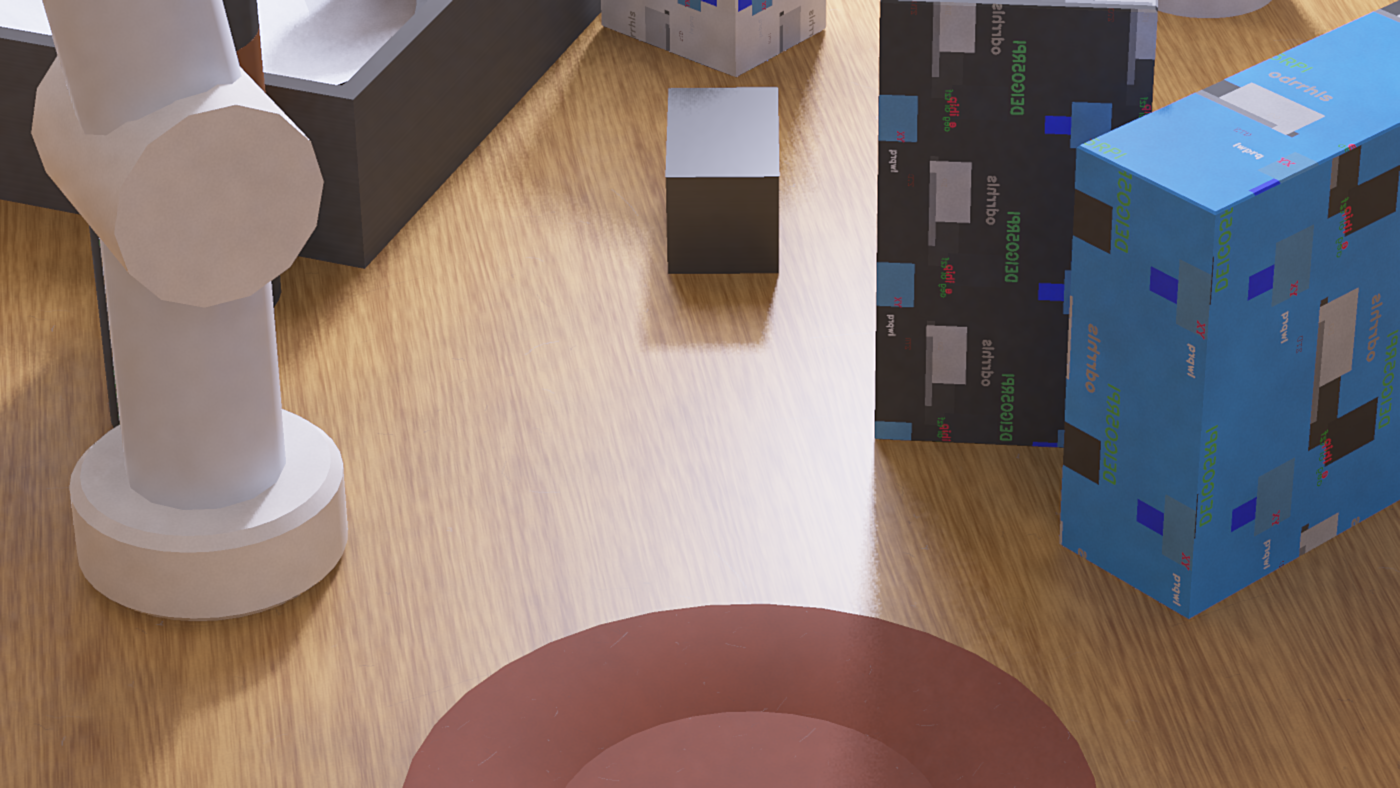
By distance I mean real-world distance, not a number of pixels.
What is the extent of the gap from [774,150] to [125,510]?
12.82 inches

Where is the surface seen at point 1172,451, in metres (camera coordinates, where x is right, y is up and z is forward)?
(0.157, -0.019, 1.275)

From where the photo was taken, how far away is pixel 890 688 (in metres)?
1.253

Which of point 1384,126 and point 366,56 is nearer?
point 1384,126

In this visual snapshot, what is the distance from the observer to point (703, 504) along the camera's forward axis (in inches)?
53.75

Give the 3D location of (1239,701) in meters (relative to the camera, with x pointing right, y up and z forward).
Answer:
(0.177, -0.101, 1.262)

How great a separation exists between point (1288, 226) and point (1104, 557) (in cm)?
14.4

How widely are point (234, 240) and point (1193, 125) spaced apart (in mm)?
317

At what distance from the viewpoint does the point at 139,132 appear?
121.6 cm

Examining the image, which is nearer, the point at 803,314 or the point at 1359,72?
the point at 1359,72

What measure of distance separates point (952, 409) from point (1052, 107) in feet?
0.421

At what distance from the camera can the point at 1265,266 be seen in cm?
124.7

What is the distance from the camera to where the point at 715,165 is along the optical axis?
1488 mm

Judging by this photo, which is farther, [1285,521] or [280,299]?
[280,299]

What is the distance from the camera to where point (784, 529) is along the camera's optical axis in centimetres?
135.1

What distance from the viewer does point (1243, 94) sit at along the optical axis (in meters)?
1.285

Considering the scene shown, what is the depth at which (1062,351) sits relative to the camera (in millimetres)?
1371
